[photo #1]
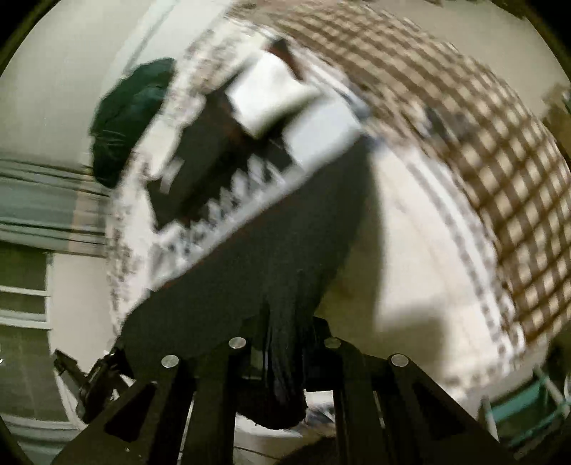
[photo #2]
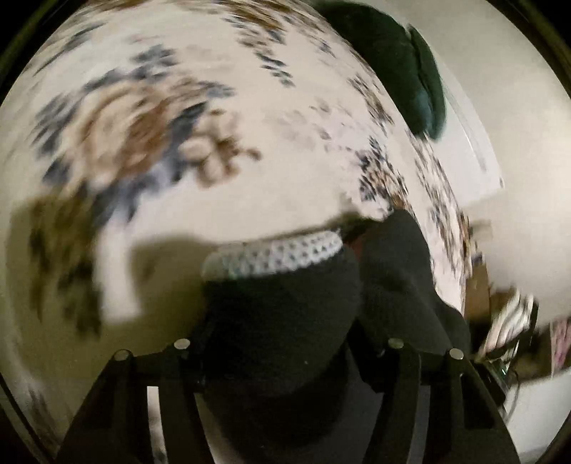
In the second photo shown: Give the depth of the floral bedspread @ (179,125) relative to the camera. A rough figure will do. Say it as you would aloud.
Fourteen centimetres.

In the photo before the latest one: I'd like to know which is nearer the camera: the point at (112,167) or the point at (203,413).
The point at (203,413).

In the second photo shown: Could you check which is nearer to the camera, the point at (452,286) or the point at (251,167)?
The point at (251,167).

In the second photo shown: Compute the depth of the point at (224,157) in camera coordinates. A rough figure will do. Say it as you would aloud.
Sixteen centimetres.

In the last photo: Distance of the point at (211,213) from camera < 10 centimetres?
No.

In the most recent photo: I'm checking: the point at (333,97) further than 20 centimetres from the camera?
Yes.

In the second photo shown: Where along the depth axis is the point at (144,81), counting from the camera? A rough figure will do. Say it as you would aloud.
Twelve centimetres.

